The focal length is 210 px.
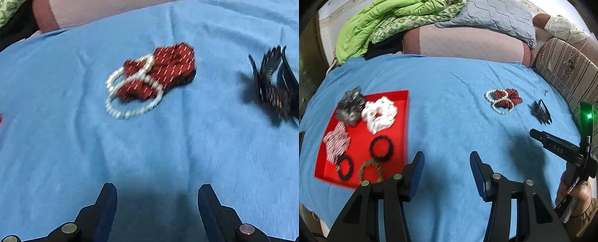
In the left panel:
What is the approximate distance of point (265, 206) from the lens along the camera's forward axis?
12.9 centimetres

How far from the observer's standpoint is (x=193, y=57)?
0.778 ft

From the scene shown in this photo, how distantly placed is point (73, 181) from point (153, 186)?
0.081 metres

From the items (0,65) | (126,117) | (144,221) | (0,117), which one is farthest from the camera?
(0,65)

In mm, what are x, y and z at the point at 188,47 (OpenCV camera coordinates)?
(47, -91, 241)

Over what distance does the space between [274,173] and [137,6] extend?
522 mm

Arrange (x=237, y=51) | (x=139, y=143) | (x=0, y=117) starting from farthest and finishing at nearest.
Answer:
(x=0, y=117) > (x=237, y=51) > (x=139, y=143)

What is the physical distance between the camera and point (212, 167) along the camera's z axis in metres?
0.165

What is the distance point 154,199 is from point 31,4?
0.702 meters

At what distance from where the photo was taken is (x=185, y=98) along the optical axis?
22.5 centimetres

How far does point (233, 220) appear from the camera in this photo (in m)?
0.070

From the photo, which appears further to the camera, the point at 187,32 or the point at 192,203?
the point at 187,32

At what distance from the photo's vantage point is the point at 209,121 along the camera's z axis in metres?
0.196

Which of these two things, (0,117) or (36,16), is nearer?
(0,117)

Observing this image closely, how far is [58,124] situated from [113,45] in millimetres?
182

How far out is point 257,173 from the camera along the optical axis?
5.85 inches

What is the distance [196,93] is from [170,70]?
0.038m

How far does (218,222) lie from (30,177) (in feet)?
0.701

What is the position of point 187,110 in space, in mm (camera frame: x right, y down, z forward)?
(39, -11, 212)

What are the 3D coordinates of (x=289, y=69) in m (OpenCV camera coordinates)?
(0.130, -0.051, 0.160)

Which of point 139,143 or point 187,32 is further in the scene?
point 187,32

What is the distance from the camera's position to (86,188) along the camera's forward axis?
0.592 ft

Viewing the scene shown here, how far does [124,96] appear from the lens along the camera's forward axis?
23.7cm
